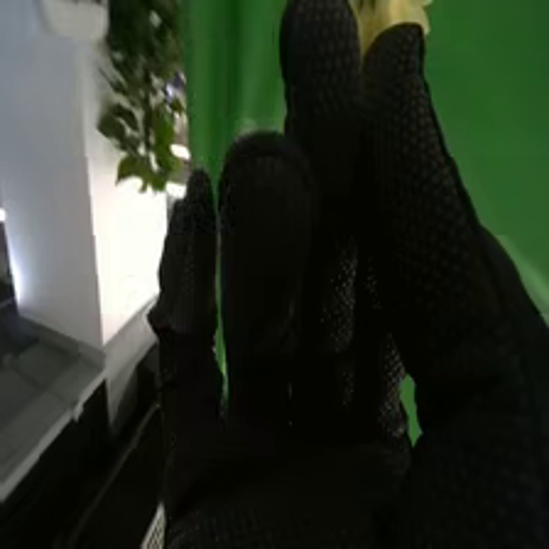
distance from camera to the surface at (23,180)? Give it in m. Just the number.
2.411
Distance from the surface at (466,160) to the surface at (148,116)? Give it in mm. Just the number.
2367
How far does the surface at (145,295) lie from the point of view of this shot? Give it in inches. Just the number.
121.2
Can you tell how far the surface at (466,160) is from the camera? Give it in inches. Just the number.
39.0
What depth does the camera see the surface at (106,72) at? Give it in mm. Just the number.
2226
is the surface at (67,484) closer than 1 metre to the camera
no
